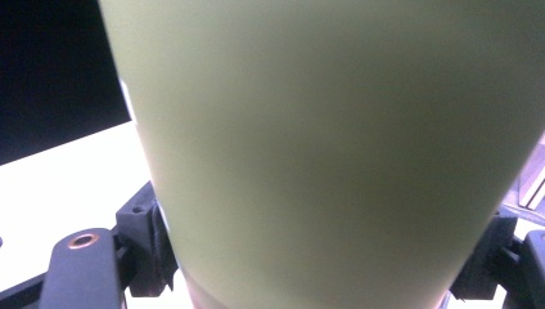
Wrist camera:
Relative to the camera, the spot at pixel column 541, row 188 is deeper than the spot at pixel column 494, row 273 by 123.1 centimeters.
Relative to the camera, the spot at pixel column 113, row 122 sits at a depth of 56.5 centimeters.
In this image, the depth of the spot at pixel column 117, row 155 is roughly 47.8 centimeters.
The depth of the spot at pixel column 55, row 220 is 34.9 centimeters.
